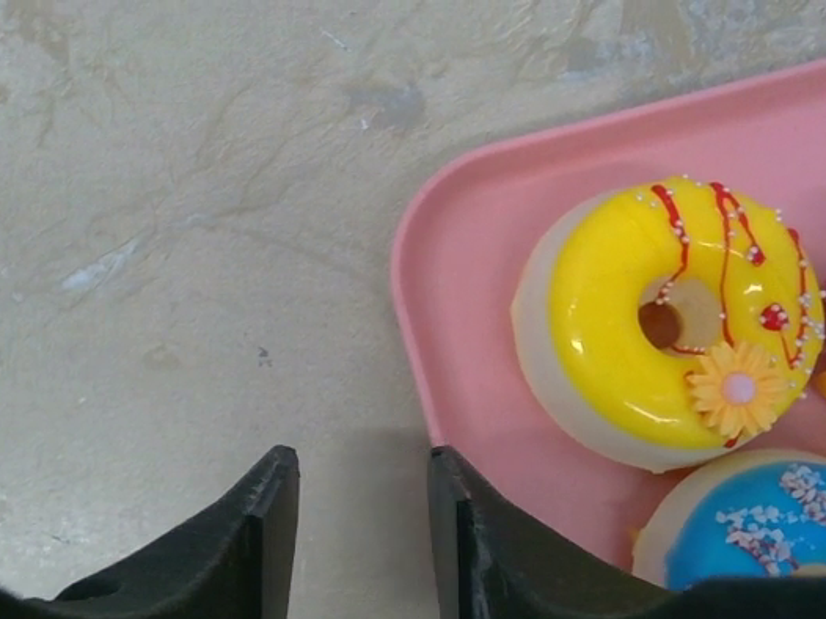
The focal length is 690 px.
Is the yellow doughnut at (668,307) too wide to fit between the fingers when they open to 20 centimetres? (Y/N) Answer: N
With the gripper camera fixed, should the yellow doughnut at (668,307) be shifted right or left to centre it horizontally? Answer: left
Starting at the yellow doughnut at (668,307) in the picture, would you move down or up to reach the blue doughnut at (789,514)? Answer: down
